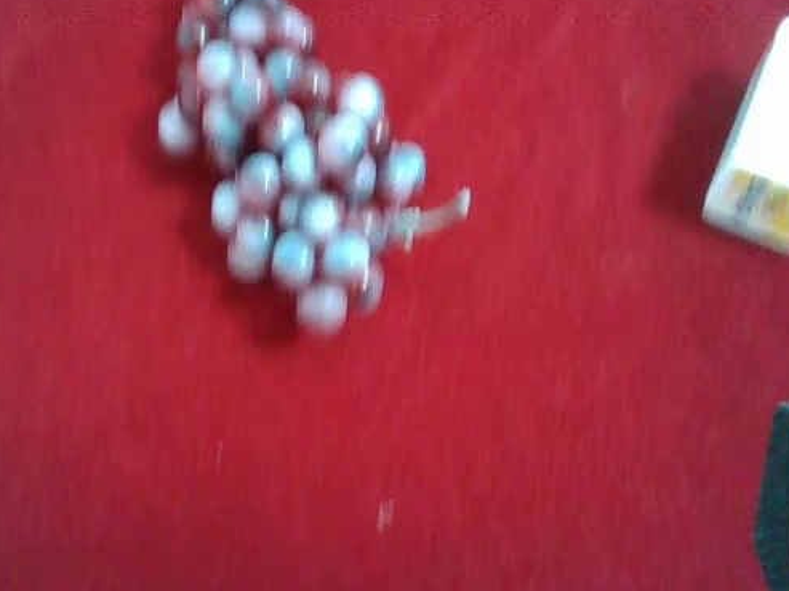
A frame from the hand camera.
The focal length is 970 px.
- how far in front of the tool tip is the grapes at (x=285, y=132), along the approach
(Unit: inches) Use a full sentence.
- The grapes at (x=285, y=132) lies ahead of the gripper tips, along the gripper axis, by 11 inches.
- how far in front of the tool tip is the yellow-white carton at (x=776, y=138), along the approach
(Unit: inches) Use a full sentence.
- The yellow-white carton at (x=776, y=138) lies ahead of the gripper tips, along the gripper axis, by 11 inches.
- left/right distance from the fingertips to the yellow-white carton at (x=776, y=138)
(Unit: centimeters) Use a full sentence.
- The TCP must translate sideways to align with the yellow-white carton at (x=776, y=138), by 18 centimeters to the right.
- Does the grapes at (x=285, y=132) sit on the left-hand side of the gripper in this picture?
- yes
